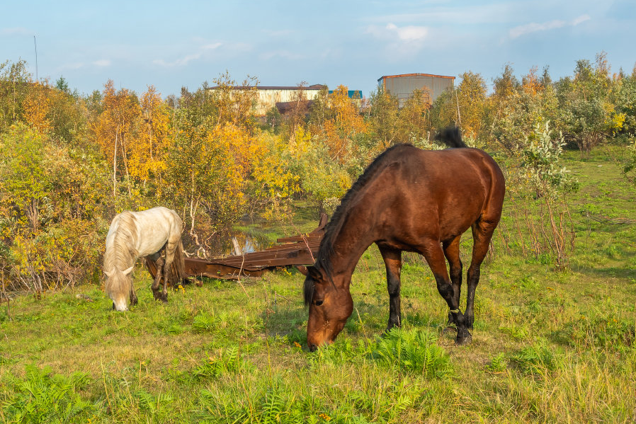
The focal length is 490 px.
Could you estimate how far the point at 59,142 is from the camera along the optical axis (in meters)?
36.7

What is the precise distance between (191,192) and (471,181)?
46.3 feet

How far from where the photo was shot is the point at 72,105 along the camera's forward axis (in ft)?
192

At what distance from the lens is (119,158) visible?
41.1 meters

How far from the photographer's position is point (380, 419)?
3754 mm

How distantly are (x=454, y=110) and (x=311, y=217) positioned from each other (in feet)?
108

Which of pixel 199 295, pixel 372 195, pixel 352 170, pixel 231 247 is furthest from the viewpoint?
pixel 352 170

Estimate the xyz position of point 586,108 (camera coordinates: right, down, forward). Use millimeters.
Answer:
(19406, -7498, 37327)

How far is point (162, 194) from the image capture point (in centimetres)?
2005

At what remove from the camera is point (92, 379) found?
16.5ft

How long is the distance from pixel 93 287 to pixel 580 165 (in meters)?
29.1

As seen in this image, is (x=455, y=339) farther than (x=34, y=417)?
Yes

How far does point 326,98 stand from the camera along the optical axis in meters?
65.3

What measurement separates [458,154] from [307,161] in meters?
26.3

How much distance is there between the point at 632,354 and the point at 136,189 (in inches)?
676

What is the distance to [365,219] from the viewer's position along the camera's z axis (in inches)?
234

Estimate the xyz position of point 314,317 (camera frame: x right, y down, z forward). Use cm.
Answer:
(-5, 130, 593)

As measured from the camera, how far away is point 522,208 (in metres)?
22.0

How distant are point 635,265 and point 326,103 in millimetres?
54838

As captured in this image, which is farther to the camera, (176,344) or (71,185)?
(71,185)

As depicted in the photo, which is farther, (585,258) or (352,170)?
(352,170)

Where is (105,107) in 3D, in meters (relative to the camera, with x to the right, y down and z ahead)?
(-23.31, -11.45, 51.86)

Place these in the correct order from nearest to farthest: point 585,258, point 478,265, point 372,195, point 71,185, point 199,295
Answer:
1. point 372,195
2. point 478,265
3. point 199,295
4. point 585,258
5. point 71,185
